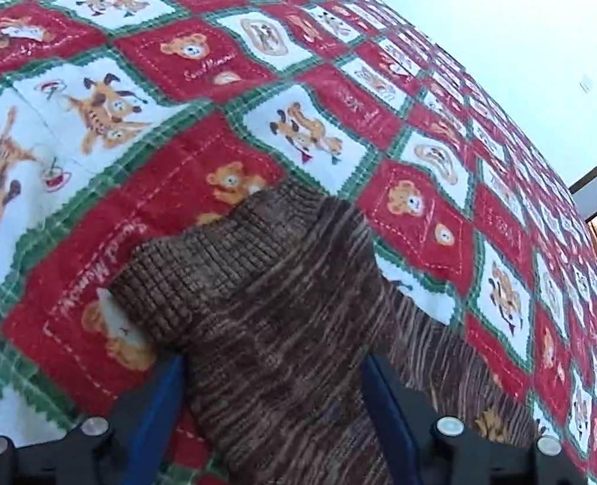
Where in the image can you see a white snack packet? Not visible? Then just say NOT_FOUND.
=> NOT_FOUND
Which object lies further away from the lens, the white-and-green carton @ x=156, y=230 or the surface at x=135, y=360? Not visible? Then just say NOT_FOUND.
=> NOT_FOUND
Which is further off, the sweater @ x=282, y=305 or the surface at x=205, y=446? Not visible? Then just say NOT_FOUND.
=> sweater @ x=282, y=305
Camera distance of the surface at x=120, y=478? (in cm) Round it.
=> 5
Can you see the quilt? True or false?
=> True.
